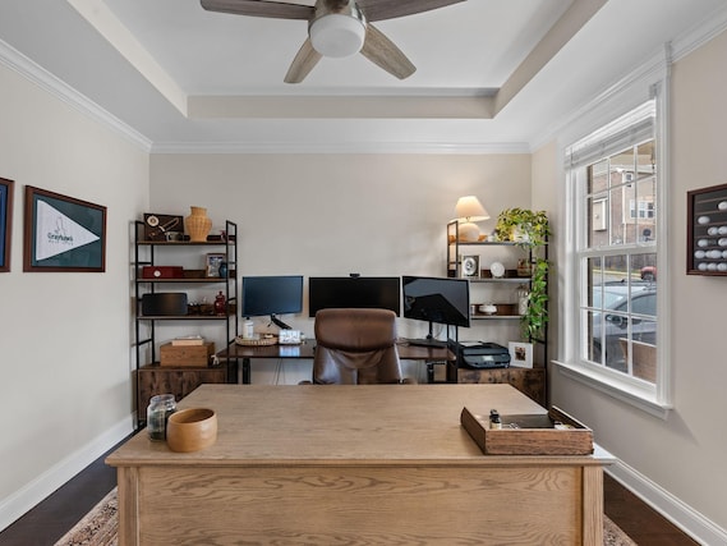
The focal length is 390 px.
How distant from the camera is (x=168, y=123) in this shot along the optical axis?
126 inches

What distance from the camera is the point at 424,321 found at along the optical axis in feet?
11.8

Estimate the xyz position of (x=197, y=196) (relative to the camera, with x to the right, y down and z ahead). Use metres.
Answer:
(-1.59, -0.73, 3.72)

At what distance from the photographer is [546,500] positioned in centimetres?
122

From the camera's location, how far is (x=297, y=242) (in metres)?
3.74

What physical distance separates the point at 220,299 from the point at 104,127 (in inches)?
64.1

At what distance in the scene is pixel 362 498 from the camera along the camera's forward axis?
1231 mm

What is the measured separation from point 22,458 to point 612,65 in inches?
163

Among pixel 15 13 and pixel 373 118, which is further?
pixel 373 118

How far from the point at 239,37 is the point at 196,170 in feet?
5.42

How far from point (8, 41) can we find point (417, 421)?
2.78 m

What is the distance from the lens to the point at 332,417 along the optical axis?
5.14 ft

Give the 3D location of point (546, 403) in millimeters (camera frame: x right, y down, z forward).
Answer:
(1588, 1133, 3366)

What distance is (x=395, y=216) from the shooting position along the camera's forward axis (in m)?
3.75

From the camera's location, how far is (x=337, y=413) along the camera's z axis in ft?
5.28

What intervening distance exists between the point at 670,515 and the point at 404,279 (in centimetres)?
233

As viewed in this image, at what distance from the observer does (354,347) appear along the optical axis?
2.52m

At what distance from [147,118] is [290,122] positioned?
1.12 metres

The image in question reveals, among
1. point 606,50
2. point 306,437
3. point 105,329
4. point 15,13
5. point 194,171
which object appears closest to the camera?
point 306,437

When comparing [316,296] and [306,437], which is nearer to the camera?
[306,437]

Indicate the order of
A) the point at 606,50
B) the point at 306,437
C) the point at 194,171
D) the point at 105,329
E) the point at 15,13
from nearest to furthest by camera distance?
the point at 306,437 → the point at 15,13 → the point at 606,50 → the point at 105,329 → the point at 194,171

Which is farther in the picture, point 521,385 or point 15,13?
point 521,385

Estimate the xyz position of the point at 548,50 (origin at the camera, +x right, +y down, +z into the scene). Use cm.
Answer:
(110, -132, 230)
